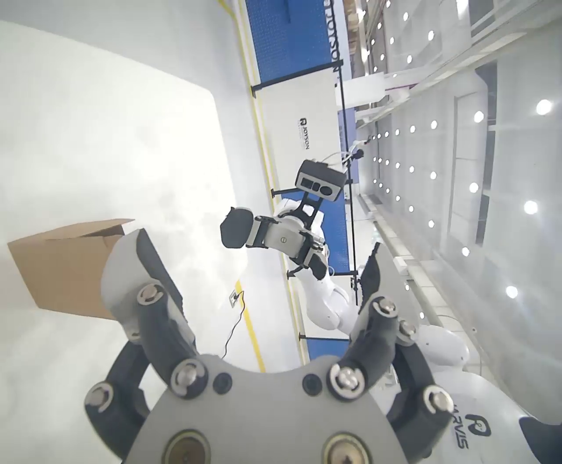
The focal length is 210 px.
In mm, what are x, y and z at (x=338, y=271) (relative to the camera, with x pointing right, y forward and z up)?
(1130, 3393, -583)

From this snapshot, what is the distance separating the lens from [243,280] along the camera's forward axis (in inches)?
84.17

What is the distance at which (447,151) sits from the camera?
500.7cm

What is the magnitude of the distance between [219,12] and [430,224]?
676.4cm

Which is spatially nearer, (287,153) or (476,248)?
(287,153)

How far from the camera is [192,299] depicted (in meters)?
0.491

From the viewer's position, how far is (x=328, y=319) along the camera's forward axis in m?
0.561

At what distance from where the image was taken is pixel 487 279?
13.989 ft

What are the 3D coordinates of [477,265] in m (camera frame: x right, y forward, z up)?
(4.756, 4.500, -0.677)

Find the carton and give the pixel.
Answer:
(66, 267)

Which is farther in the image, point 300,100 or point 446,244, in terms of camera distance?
point 446,244

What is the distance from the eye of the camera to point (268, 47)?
2522 millimetres

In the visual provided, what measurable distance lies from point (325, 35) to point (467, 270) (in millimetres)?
5732

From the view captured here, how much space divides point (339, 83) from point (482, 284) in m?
5.261

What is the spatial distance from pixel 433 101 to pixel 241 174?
6.283 meters

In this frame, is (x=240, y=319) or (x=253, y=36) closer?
(x=240, y=319)

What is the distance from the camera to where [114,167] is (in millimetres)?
323

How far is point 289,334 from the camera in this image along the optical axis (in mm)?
3497
